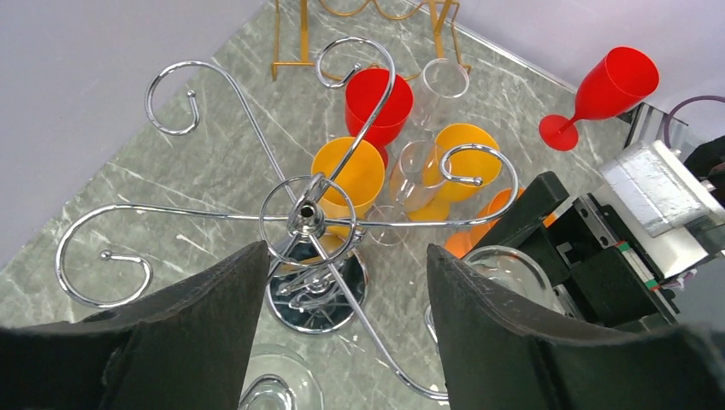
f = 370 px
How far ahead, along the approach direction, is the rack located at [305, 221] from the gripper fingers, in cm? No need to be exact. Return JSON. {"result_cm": 4}
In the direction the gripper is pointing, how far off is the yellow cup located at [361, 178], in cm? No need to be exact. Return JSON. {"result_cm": 24}
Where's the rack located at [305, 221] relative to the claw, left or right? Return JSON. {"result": "left"}
